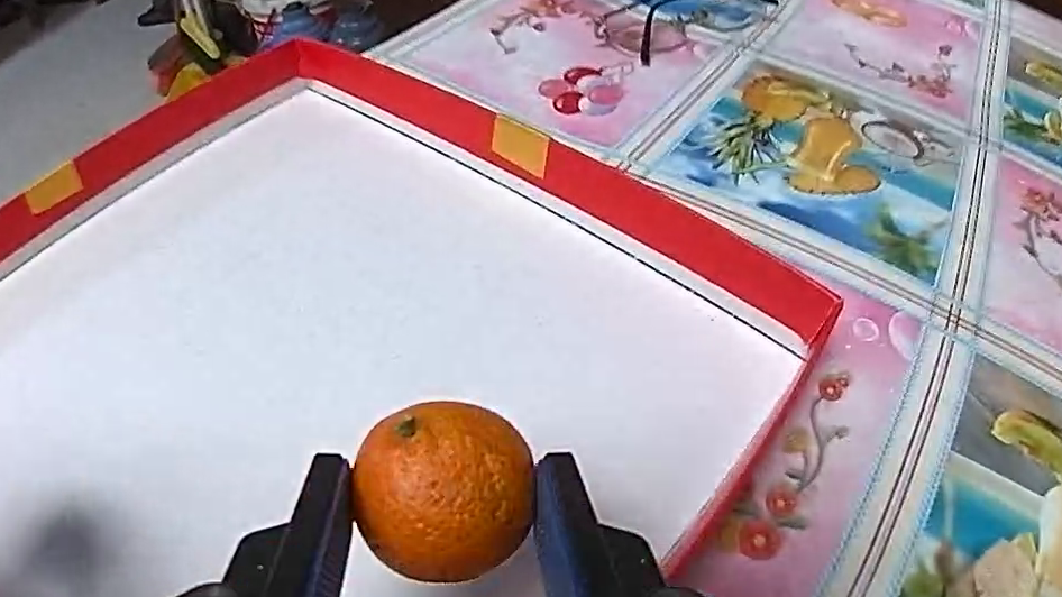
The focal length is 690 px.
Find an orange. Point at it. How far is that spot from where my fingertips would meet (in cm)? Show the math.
Where the fingertips would meet: at (443, 492), depth ≈ 12.9 cm
Orange: at (442, 476), depth ≈ 11.1 cm
Forward = object depth - fingertip depth = 11.1 - 12.9 = -1.8 cm
Right of the fingertips ≈ 0.0 cm
Down from the fingertips ≈ -0.8 cm
Distance = √(forward² + right² + down²) = √((-1.8)² + 0.0² + (-0.8)²) = 2.0 cm
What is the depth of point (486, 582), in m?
0.155
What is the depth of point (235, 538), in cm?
16.8
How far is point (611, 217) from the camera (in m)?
0.227
